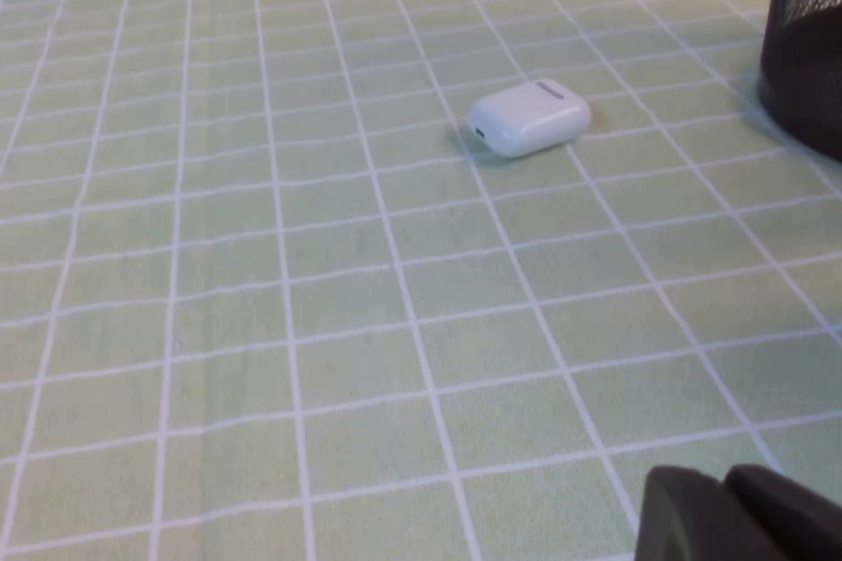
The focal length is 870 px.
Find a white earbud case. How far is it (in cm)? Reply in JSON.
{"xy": [529, 118], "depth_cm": 42.0}
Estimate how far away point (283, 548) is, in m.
0.271
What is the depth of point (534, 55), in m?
0.517
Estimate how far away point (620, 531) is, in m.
0.263
